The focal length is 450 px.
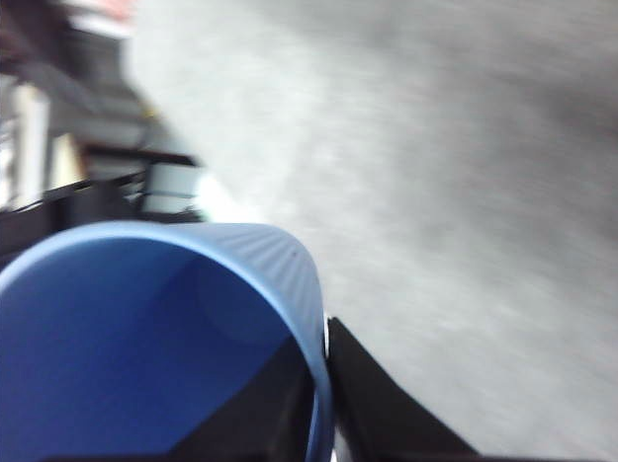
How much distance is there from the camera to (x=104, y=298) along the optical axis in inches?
5.04

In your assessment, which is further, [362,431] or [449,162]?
[449,162]

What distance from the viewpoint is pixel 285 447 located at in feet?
0.242

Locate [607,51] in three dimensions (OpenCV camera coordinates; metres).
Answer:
(0.117, -0.071, 0.172)

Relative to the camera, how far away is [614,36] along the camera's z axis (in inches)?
6.72

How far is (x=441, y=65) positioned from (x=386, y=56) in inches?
1.75

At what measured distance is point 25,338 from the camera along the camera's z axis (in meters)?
0.108

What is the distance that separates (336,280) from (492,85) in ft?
0.506

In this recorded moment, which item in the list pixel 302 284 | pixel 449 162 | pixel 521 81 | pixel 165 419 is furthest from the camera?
pixel 449 162

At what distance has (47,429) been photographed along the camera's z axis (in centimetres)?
11.2

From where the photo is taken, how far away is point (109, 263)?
124mm

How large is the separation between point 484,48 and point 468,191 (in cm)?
6.9

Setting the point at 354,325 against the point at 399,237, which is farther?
the point at 354,325

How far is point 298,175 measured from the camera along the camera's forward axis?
343 millimetres

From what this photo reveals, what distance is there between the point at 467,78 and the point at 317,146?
0.408ft

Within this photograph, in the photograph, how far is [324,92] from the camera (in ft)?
1.042

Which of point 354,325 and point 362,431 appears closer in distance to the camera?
point 362,431

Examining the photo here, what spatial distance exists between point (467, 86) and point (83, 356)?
203 millimetres

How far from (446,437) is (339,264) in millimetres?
231

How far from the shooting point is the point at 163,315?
0.155 m

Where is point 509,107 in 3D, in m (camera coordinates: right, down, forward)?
(0.093, -0.057, 0.205)

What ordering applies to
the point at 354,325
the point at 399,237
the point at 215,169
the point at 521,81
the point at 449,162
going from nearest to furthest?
the point at 521,81, the point at 449,162, the point at 399,237, the point at 354,325, the point at 215,169

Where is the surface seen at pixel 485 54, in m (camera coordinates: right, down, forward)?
(0.086, -0.086, 0.216)
